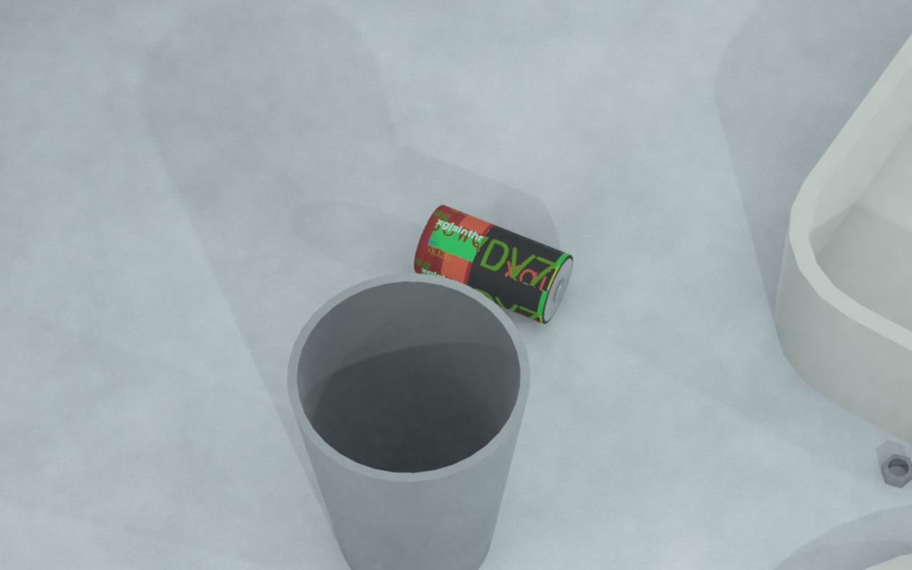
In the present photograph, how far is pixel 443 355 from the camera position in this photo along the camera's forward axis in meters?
0.856

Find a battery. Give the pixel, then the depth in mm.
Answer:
[494, 263], 924 mm

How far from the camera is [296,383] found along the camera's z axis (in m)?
0.810

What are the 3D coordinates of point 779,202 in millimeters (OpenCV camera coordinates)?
(117, -30, 967)

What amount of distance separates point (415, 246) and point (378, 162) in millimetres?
40

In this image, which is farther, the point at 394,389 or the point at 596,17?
the point at 596,17

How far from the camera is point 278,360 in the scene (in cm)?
93.2

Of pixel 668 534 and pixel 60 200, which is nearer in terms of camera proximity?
pixel 668 534

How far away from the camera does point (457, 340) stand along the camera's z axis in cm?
84.7

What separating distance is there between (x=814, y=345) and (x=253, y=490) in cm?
19.6

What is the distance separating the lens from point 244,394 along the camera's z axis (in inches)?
36.40

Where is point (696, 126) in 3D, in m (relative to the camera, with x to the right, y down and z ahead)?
(0.089, -0.058, 0.986)

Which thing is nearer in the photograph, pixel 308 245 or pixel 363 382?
pixel 363 382

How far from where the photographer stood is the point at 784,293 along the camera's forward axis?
36.01 inches

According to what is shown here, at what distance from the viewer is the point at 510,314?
3.089ft

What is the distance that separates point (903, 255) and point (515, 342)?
7.68 inches

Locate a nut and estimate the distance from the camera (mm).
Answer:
(899, 462), 905 mm

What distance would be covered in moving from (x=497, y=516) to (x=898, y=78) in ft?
0.695

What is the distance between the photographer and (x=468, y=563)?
870mm
